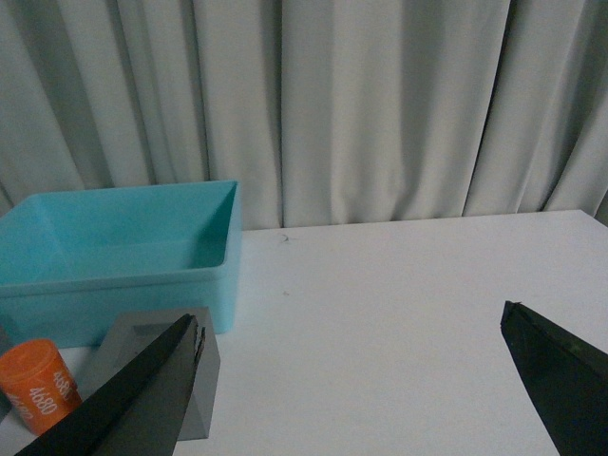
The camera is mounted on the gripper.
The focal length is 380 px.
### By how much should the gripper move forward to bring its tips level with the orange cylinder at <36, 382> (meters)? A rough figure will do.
Looks like 0.13 m.

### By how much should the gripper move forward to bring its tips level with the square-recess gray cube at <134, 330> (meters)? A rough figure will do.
Looks like 0.18 m.

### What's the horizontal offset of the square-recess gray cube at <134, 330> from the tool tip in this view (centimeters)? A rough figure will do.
My estimate is 17 cm to the left.

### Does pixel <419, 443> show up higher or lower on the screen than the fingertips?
Pixel <419, 443> is lower in the picture.

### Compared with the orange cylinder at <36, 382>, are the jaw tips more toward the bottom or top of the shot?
The jaw tips are nearer the top of the shot than the orange cylinder at <36, 382>.

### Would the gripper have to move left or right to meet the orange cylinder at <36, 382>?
Left.

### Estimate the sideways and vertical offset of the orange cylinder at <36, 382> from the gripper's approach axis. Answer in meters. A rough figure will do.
Shift 0.23 m to the left and 0.20 m down.

